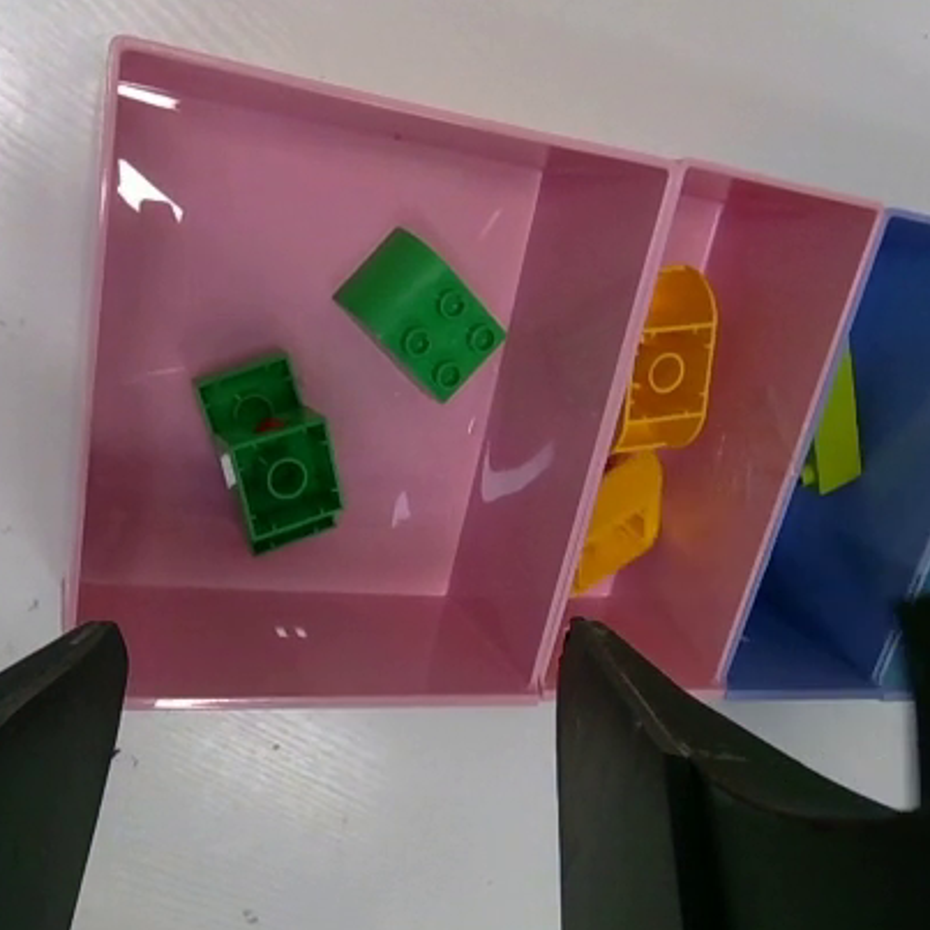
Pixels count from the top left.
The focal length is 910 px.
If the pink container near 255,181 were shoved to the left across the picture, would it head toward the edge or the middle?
the edge

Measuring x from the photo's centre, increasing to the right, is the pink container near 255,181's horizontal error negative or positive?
negative

